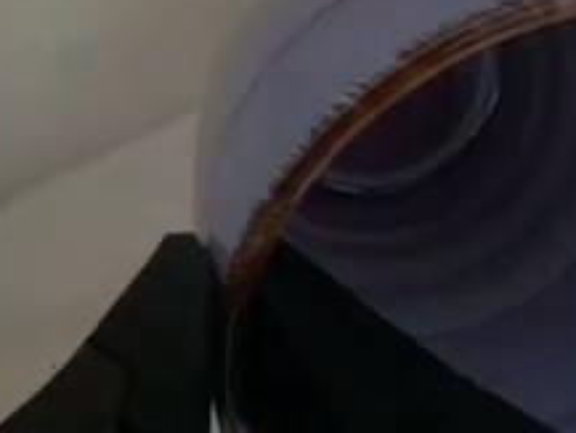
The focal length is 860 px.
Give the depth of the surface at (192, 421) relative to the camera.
about 6.3 cm

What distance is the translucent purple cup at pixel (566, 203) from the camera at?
about 15.8 cm

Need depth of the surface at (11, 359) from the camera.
about 34.9 cm

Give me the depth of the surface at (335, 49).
about 9.8 cm

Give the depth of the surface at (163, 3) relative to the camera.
about 30.2 cm

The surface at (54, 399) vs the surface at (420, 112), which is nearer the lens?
the surface at (54, 399)

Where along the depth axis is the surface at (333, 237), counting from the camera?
about 16.4 cm

